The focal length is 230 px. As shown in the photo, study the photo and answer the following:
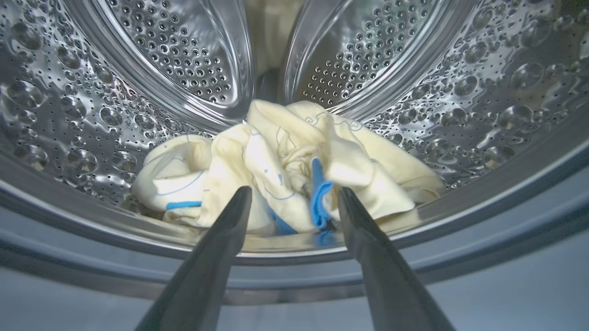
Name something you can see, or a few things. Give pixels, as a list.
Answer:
- drum (483, 91)
- clothes (285, 170)

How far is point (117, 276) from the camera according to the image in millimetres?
131

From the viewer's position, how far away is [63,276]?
11.4cm

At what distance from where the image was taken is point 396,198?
5.82 inches

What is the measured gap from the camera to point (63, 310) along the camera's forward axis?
0.10 metres

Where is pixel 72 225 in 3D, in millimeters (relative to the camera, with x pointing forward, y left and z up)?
(134, 138, -40)

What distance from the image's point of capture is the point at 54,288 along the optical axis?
4.24 inches

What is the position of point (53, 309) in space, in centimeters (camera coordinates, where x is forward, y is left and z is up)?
(10.1, 11.8, -7.3)

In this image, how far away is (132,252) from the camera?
0.466 ft

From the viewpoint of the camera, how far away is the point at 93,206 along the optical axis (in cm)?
14.9

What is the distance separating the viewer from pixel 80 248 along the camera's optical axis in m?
0.13
